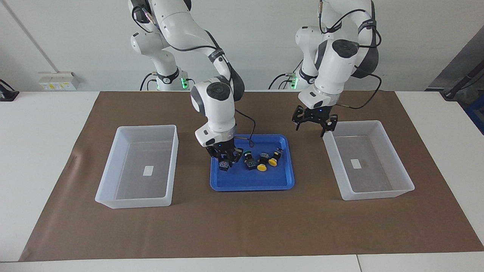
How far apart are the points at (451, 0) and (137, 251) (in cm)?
228.7
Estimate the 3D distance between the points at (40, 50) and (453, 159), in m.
2.59
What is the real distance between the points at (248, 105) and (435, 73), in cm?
191.1
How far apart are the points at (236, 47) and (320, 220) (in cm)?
136.3
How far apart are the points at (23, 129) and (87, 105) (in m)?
0.28
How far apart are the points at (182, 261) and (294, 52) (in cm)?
158.8
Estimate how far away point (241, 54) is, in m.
1.79
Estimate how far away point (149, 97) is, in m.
1.21
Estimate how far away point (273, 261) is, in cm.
77.4
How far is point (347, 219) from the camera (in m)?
0.86
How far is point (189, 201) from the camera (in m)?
0.89
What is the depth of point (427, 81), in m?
2.12
